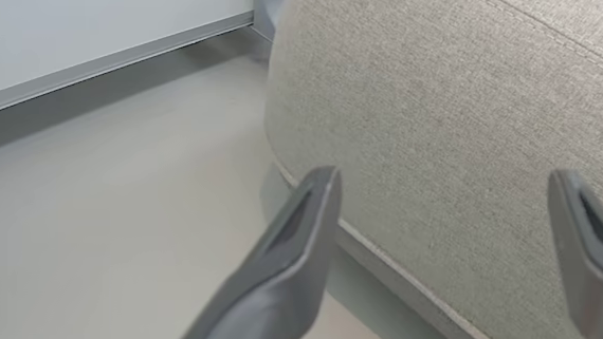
I'm wondering how far the spot at pixel (544, 87) is from the spot at pixel (372, 230). (Unit: centimeters) Digits only.

17.8

Work out whether the spot at pixel (239, 15) or the spot at pixel (208, 207) is the more distant one.

spot at pixel (239, 15)

Does the camera see the spot at pixel (108, 83) from a shorter distance than the spot at pixel (544, 87)?

no

How far does the camera sit from the spot at pixel (372, 230)? (Unit: centimeters) Digits only.

38.5

which is nearer, the spot at pixel (456, 70) or the spot at pixel (67, 195)

spot at pixel (456, 70)

How far is the spot at pixel (208, 207) to the spot at pixel (108, 83)? (Unit: centimeters) Digits only.

22.2

